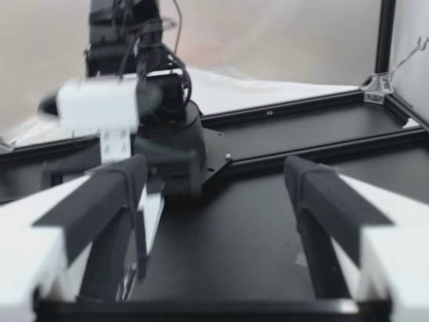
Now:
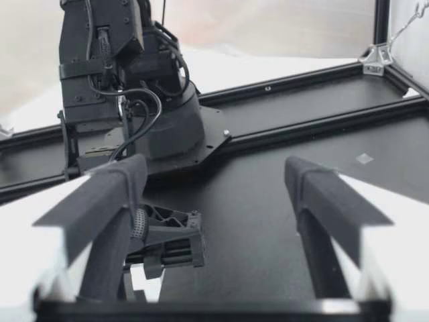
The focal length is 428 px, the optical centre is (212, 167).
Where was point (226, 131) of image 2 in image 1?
[227, 155]
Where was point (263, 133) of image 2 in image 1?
[264, 157]
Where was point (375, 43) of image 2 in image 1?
[376, 72]
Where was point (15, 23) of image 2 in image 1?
[23, 40]
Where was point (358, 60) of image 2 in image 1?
[360, 88]
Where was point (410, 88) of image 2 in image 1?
[410, 118]
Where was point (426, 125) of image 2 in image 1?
[425, 156]
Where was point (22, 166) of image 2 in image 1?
[22, 181]
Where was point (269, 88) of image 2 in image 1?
[270, 112]
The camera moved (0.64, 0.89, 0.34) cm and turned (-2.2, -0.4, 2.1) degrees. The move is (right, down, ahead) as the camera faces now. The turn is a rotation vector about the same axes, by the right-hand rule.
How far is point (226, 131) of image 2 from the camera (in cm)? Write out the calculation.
Match in image 1: (227, 155)
Lens distortion: small
With the camera's turn undone = (227, 155) rotated by (2.2, 0.4, -2.1) degrees = (229, 138)
Shift in y = 138 - 131 = 7 px, too small to triangulate
Estimated depth ≈ 66.3 cm
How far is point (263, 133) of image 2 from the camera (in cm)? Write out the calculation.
Match in image 1: (264, 157)
Lens distortion: small
With the camera's turn undone = (264, 157) rotated by (2.2, 0.4, -2.1) degrees = (266, 139)
Shift in y = 139 - 133 = 6 px, too small to triangulate
Estimated depth ≈ 67.0 cm
